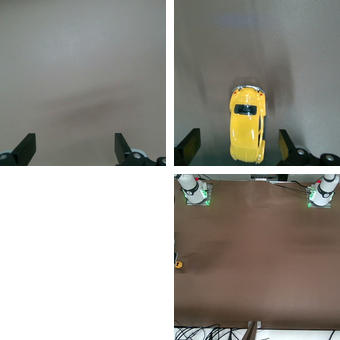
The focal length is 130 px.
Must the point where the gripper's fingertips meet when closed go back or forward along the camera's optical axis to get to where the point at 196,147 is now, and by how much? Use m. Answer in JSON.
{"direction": "back", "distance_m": 0.025}

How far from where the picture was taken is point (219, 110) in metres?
0.19

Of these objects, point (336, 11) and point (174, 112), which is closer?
point (336, 11)

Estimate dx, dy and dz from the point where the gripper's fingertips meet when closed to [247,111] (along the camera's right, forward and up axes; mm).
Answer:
(9, -13, 28)

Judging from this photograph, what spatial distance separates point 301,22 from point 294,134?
141mm

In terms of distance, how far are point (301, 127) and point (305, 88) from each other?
0.177 ft

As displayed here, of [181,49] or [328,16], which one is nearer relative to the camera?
[328,16]

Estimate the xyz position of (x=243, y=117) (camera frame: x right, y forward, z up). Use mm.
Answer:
(-16, 150, -39)

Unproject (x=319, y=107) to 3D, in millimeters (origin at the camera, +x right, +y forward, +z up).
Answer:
(78, 171, -30)

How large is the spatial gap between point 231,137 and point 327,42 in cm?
15.6

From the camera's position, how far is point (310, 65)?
161 mm

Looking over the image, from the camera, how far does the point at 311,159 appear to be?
0.10m

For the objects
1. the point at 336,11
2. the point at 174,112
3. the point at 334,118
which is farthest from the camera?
the point at 174,112

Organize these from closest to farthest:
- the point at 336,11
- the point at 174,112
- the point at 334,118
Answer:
the point at 336,11
the point at 334,118
the point at 174,112

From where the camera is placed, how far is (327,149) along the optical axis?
18.2cm

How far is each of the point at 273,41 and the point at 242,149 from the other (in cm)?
13.4

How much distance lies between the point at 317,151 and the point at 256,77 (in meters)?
0.13

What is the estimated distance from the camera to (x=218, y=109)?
0.19 metres

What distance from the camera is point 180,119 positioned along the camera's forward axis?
7.80 inches

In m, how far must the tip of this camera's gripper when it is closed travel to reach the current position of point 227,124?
0.04

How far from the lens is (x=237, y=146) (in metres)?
0.16

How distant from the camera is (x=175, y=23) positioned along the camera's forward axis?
16.7 cm

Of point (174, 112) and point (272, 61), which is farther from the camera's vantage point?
point (174, 112)

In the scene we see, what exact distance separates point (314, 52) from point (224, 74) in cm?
11.3

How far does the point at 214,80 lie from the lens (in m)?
0.18

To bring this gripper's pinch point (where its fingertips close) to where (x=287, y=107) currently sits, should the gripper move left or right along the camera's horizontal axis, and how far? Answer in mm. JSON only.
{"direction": "right", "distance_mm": 60}

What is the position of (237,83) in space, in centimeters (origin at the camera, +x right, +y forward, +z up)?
(-2.6, 17.6, -0.1)
